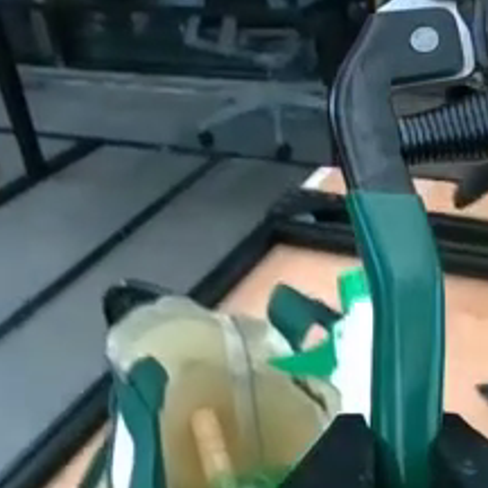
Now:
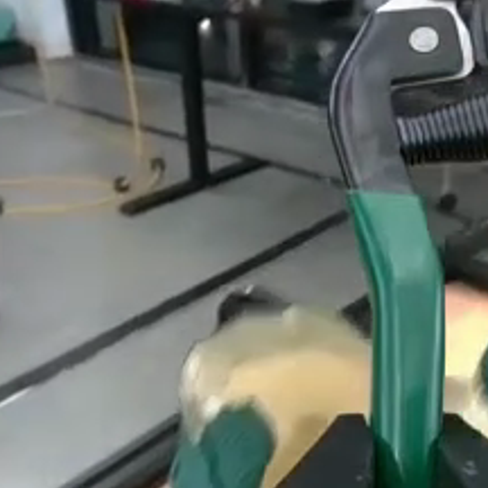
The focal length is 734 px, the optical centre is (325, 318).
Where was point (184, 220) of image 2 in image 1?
[29, 215]
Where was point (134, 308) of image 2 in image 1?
[1, 310]
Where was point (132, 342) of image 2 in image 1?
[7, 343]
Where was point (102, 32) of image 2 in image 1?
out of view
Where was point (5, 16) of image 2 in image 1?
out of view
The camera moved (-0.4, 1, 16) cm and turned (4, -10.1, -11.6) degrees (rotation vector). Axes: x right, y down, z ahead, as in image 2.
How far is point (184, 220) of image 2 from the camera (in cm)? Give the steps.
Match in image 1: (29, 215)
Lens distortion: small
Without the rotation = (29, 215) rotated by (-4, 10.1, 11.6) degrees = (192, 229)
Disparity in y = 229 - 220 = 9 px, too small to triangulate
Depth by eye ≈ 272.5 cm
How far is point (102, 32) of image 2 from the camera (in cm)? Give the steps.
Match in image 1: out of view, so can't triangulate
Depth by eye ≈ 468.6 cm
